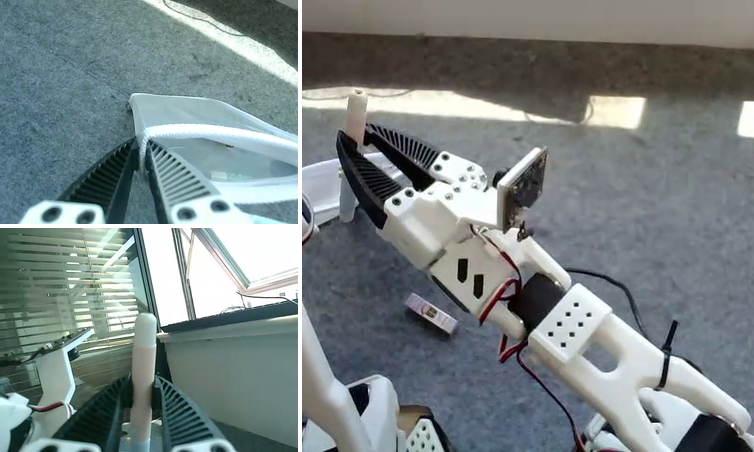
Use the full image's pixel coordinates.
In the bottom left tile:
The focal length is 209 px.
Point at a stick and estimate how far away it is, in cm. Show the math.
Pixel: (145, 350)
Endpoints: (132, 382), (152, 383)
Size in the image = sqrt((152 - 132)^2 + (383 - 382)^2) = 20 px
Actual size: about 1.1 cm
Depth = focal length * actual size / size in the image = 209 * 1.1 / 20 = 11.5 cm
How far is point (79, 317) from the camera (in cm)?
64.1
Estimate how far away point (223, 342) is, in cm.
53.3
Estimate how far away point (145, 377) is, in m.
0.114
